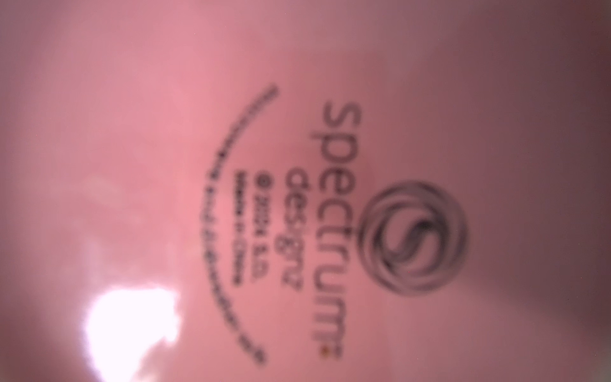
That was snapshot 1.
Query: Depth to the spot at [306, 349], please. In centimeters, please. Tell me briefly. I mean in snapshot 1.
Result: Maybe 3.4 centimetres.
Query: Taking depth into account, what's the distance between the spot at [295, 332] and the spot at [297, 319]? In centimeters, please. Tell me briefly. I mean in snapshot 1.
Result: 0.2 centimetres
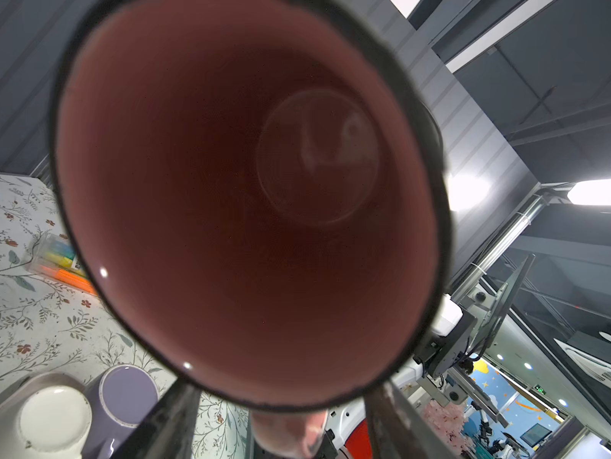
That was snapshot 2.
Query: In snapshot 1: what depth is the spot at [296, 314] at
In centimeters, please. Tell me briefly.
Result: That's 3.3 centimetres.
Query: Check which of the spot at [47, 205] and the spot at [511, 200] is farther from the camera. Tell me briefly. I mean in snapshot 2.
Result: The spot at [511, 200].
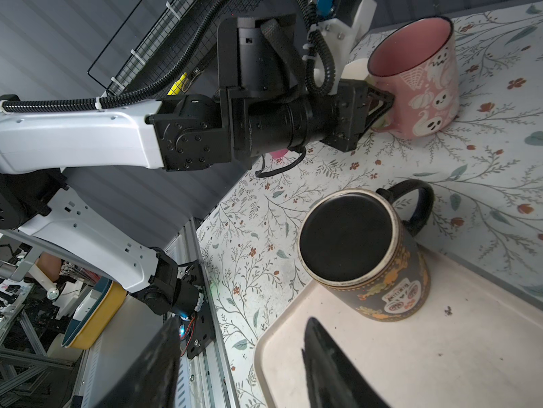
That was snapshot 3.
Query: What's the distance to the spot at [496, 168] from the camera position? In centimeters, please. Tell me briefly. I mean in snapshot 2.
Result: The spot at [496, 168] sits about 79.5 centimetres away.
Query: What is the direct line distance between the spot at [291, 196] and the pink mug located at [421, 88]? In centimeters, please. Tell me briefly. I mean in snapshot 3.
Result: Approximately 26.6 centimetres.
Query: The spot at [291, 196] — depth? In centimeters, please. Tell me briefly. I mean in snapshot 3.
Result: 49.6 centimetres from the camera.
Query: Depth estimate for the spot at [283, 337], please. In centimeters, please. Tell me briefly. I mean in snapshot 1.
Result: I'd estimate 3.4 centimetres.
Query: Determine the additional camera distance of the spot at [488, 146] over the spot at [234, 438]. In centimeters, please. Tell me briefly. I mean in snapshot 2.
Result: Just about 32.0 centimetres.
